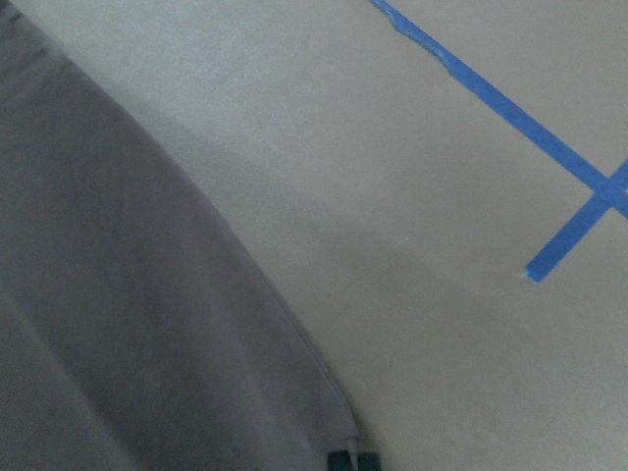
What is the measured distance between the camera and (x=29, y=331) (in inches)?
9.38

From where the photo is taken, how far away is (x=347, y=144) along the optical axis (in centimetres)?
24.9

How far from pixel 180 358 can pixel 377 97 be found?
6.84 inches

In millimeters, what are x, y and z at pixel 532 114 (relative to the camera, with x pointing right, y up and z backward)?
(115, 64, -240)

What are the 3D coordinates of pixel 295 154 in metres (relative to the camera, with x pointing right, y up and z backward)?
(-0.011, 0.044, -0.251)

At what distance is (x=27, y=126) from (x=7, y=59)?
5.0cm

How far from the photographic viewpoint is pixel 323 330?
0.762 ft

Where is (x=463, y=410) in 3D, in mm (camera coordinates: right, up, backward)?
(71, -85, -218)

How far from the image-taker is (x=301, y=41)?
0.263 meters

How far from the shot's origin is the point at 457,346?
224 mm

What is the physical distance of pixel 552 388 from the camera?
0.216 m

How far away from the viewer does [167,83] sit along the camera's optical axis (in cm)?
26.8

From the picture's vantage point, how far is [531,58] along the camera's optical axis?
24.6cm

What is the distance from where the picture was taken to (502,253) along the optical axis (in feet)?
0.752

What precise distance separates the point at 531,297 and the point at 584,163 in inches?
2.97

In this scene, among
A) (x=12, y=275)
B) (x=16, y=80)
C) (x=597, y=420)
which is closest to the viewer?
(x=597, y=420)

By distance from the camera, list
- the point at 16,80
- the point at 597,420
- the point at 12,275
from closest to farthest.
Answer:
the point at 597,420 < the point at 12,275 < the point at 16,80

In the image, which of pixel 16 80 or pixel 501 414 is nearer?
pixel 501 414

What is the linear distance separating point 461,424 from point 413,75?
0.184 metres

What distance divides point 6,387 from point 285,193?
17.4 centimetres

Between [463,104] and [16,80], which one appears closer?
[463,104]

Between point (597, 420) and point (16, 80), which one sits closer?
point (597, 420)

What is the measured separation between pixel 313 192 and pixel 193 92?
9.4cm
